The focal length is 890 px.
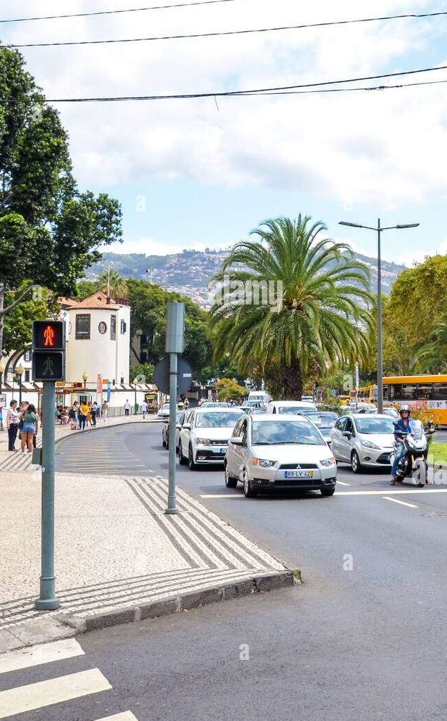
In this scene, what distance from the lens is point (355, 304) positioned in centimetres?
3889

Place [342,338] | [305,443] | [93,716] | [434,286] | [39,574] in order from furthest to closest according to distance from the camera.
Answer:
[434,286], [342,338], [305,443], [39,574], [93,716]

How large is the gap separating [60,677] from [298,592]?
10.2ft

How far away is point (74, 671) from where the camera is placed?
6054 mm

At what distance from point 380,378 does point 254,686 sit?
31.8 meters

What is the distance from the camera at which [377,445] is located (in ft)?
75.7

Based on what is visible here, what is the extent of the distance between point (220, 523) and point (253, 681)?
7.30 meters

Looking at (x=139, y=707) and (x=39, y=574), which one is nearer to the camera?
(x=139, y=707)

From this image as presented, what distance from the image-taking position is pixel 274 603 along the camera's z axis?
8.08 metres

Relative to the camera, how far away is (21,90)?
3076 centimetres

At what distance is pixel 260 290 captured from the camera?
3807 centimetres

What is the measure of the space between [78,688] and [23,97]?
92.5 ft

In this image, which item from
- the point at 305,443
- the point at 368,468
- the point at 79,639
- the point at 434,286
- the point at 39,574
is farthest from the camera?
the point at 434,286

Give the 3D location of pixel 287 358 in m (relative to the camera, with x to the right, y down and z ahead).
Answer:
(2.68, -0.08, 37.41)

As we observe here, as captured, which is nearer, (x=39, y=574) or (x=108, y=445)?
(x=39, y=574)

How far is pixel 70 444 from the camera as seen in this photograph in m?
39.8

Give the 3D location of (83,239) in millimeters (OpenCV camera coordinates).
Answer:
(-5617, -4857, 35739)

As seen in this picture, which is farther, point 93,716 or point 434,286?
point 434,286

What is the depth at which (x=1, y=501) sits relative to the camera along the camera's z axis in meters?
15.5

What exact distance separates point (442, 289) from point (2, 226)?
1295 inches

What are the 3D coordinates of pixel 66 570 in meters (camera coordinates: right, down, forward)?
(-1.60, 2.13, 9.18)

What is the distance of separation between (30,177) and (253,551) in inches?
967

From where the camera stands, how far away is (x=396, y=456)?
767 inches
